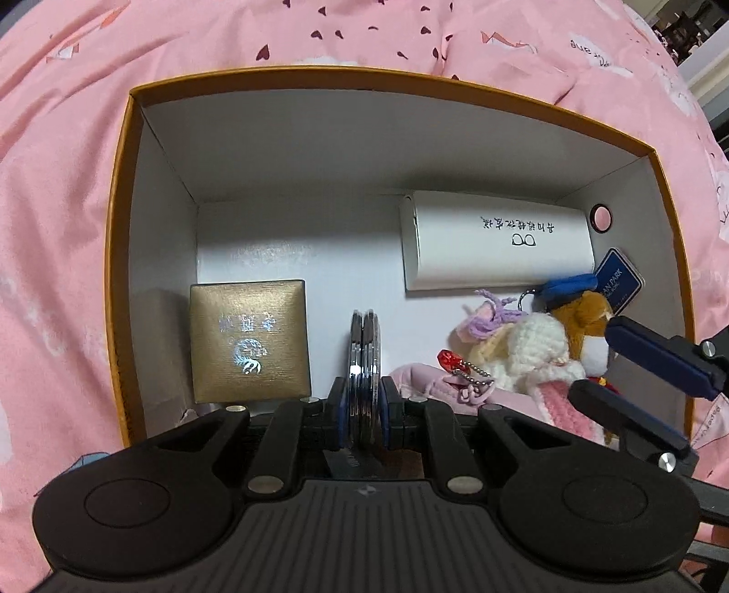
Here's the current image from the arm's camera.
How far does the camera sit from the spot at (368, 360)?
~5.4 inches
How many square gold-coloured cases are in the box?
Just one
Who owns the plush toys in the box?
I can't tell from the photo who owns them.
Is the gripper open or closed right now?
It looks closed
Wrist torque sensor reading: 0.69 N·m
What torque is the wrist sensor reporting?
The wrist sensor is reporting 0.69 N·m.
